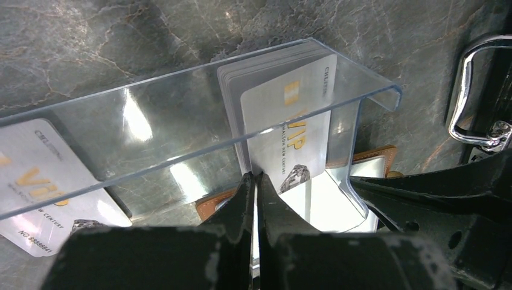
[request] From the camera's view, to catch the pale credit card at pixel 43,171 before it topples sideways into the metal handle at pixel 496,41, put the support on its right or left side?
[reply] Right.
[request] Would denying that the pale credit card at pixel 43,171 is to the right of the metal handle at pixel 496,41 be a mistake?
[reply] No.
